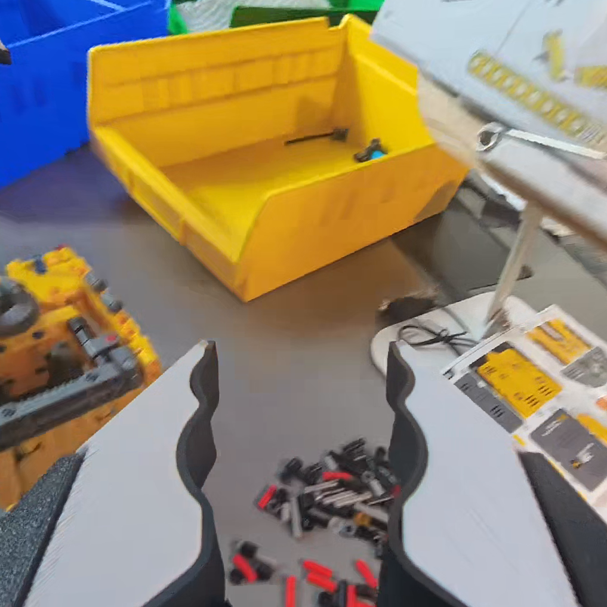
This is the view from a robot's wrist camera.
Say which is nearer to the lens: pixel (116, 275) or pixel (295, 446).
pixel (295, 446)
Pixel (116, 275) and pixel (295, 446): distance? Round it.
around 20 cm
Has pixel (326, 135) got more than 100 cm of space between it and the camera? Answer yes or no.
no
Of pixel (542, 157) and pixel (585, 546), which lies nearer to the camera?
pixel (585, 546)
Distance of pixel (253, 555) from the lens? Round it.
around 23 cm
